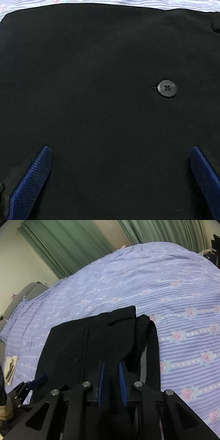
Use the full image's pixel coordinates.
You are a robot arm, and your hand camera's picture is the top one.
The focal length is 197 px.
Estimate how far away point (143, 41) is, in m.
0.191
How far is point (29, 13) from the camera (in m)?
0.223
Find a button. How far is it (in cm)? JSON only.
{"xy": [167, 88], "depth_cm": 16.4}
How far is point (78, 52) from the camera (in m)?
0.185
